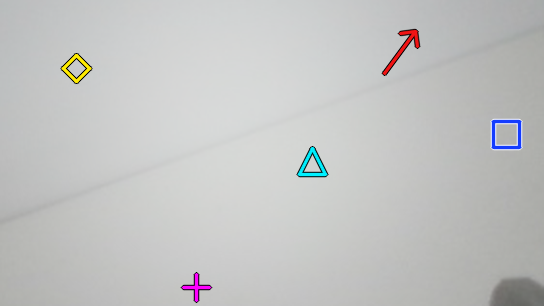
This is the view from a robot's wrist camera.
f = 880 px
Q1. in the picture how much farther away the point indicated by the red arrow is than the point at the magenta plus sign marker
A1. 10.7 cm

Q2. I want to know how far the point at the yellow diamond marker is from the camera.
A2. 57.9 cm

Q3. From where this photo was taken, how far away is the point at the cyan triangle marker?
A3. 66.1 cm

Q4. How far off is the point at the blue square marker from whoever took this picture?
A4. 66.8 cm

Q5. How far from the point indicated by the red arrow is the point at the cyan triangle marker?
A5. 13.5 cm

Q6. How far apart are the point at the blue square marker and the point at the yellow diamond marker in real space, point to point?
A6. 31.9 cm

